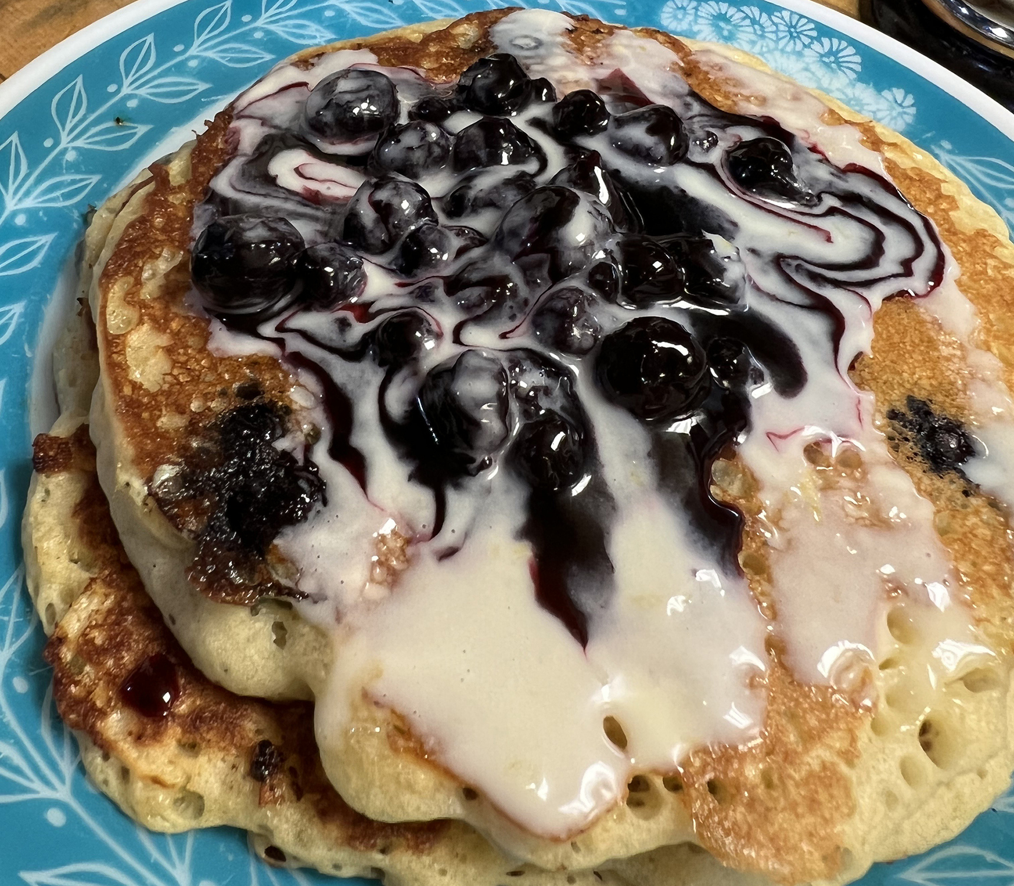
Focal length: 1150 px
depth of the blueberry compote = 162 millimetres
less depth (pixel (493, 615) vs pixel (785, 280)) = pixel (493, 615)
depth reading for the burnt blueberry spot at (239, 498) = 149 millimetres
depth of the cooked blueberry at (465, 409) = 145 millimetres
